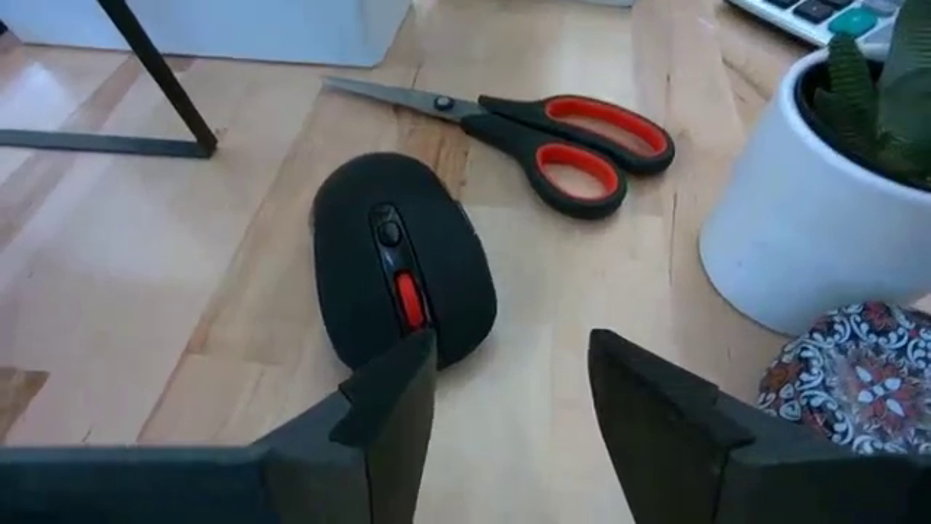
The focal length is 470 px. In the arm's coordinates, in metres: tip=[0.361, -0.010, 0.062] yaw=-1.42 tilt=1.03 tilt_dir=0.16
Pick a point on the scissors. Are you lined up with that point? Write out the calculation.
Scissors: pixel (525, 131)
Spot straight below the gripper: (502, 440)
Offset right in the picture ~ 0.017 m
Offset up in the picture ~ 0.147 m
Picture right, in the arm's axes = (cos(yaw), sin(yaw)) = (cos(-1.42), sin(-1.42)) = (0.150, -0.989)
Picture up, in the arm's axes = (-sin(yaw), cos(yaw)) = (0.989, 0.150)
Move = offset right * picture right + offset up * picture up = 0.017 * (0.150, -0.989) + 0.147 * (0.989, 0.150) = (0.148, 0.005) m
Target = tip + move = (0.361, -0.010) + (0.148, 0.005) = (0.509, -0.005) m
Distance to move = sqrt(0.148**2 + 0.005**2) = 0.148 m
Lined up (within 0.02 m)? 0.148 >= 0.02, so no
